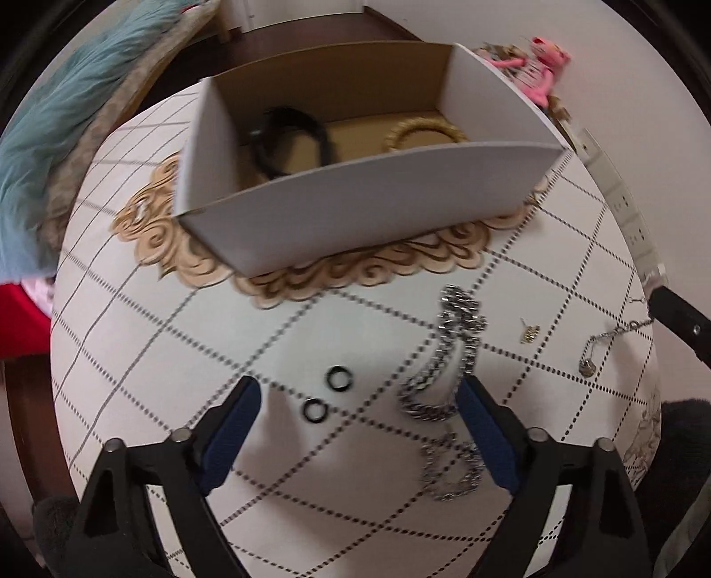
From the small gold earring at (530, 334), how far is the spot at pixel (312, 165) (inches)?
6.9 inches
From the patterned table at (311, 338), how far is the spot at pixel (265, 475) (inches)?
3.2 inches
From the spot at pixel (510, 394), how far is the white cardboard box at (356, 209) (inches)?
5.0 inches
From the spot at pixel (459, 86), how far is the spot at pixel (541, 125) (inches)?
3.3 inches
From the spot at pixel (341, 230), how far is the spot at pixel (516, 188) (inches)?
4.0 inches
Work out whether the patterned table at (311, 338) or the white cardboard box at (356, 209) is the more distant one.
The patterned table sits farther back.
